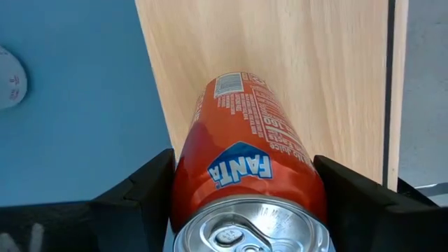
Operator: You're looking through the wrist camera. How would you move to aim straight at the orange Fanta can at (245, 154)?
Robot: left: 0.5 cm, then up: 2.1 cm
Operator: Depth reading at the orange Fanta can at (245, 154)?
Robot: 7.4 cm
